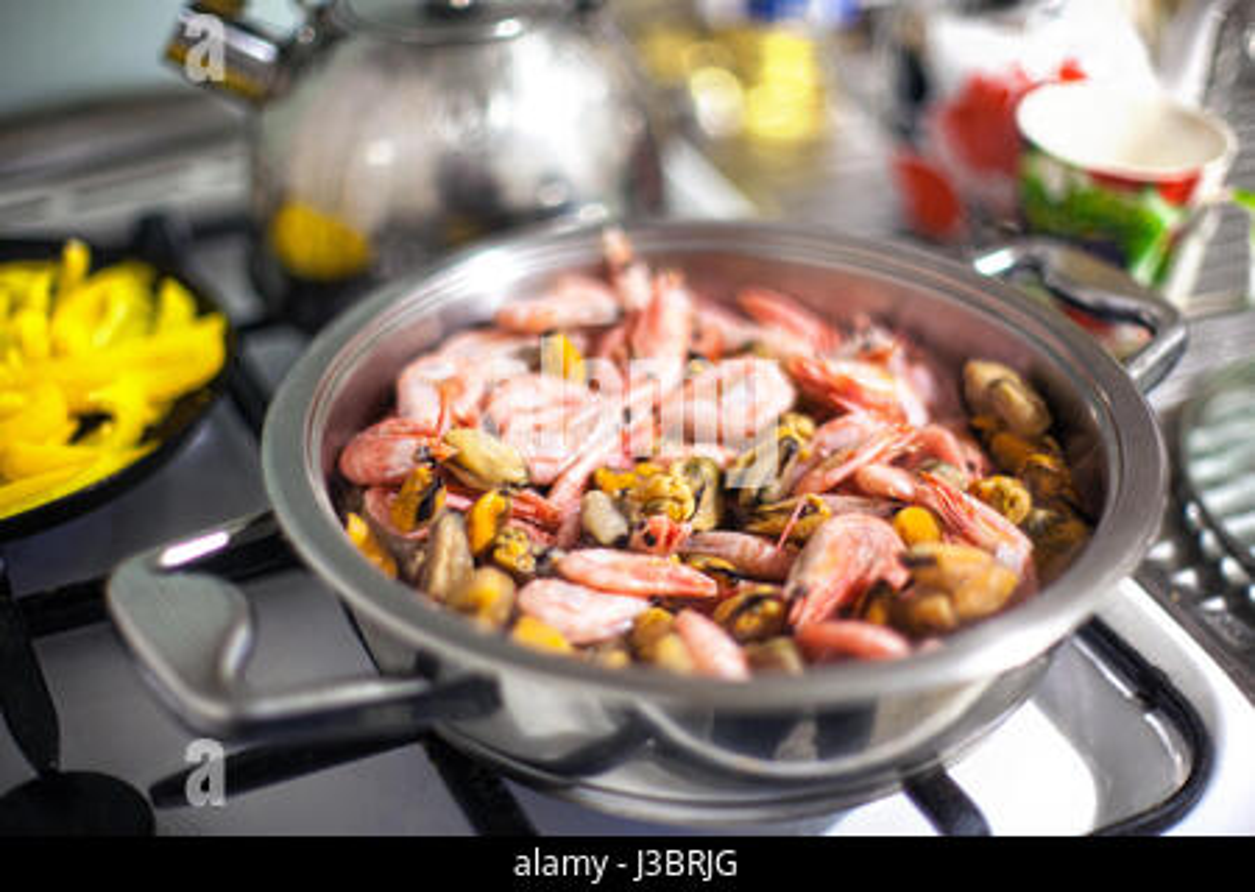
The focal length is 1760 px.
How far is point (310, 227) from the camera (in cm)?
73.6
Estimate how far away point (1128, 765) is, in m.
0.580
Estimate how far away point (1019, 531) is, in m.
0.561
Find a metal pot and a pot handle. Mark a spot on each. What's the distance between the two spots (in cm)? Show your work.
Metal pot: at (653, 709), depth ≈ 47.6 cm
Pot handle: at (221, 645), depth ≈ 49.1 cm
Gap across the image ≈ 12.1 cm
Depth gap = 49.1 - 47.6 = 1.5 cm
Distance = sqrt(gap across the image^2 + depth gap^2) = sqrt(12.1^2 + 1.5^2) = 12.2 cm
